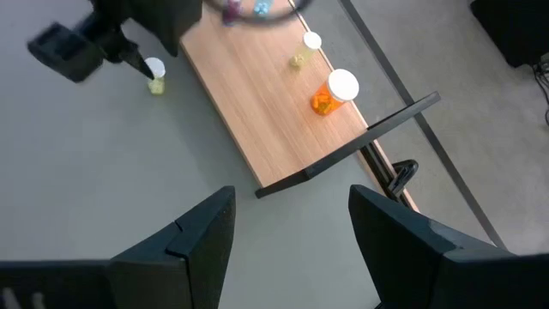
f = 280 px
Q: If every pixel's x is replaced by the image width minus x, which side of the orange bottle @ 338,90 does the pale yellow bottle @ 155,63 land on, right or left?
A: Right.
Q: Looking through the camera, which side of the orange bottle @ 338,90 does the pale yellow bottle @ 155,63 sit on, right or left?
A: Left.
